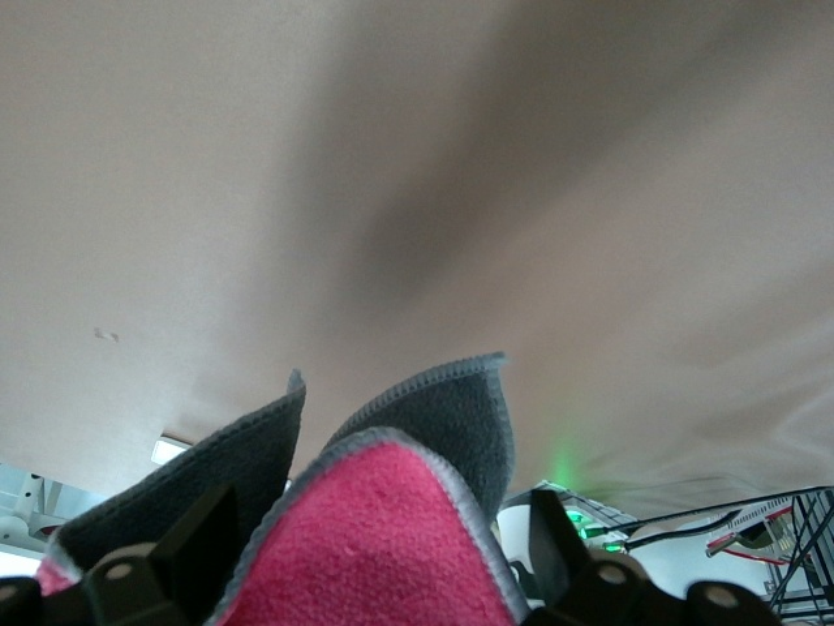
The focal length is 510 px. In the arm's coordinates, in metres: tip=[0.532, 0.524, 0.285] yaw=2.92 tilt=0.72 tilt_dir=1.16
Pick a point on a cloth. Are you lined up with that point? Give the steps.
Cloth: pixel (378, 548)
Going straight down, the gripper lands at: (387, 498)
Error right in the image ≈ 0.001 m
Error up in the image ≈ 0.003 m
Image right, in the arm's axes = (cos(yaw), sin(yaw)) = (cos(2.92), sin(2.92)) = (-0.976, 0.220)
Image up, in the arm's axes = (-sin(yaw), cos(yaw)) = (-0.220, -0.976)
Move = error right × image right + error up × image up = 0.001 × (-0.976, 0.220) + 0.003 × (-0.220, -0.976) = (-0.002, -0.003) m
Target = tip + move = (0.532, 0.524) + (-0.002, -0.003) = (0.530, 0.521) m
Distance to move = √((-0.002)² + (-0.003)²) = 0.004 m
Lined up (within 0.02 m)? 0.004 < 0.02, so yes
